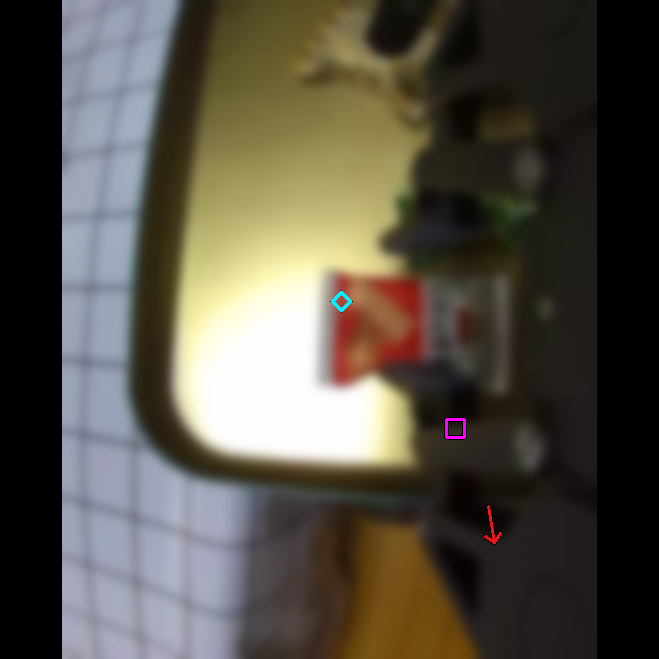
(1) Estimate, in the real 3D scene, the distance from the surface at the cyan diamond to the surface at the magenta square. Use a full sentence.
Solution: distance from the surface at the cyan diamond to the surface at the magenta square is roughly 11.6cm
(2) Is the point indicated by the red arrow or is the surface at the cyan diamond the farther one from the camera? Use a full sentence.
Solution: From the camera's viewpoint, the farther of the point indicated by the red arrow and the surface at the cyan diamond is the surface at the cyan diamond.
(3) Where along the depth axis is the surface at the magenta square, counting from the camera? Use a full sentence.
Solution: The surface at the magenta square lies at roughly 8.5cm from the camera.
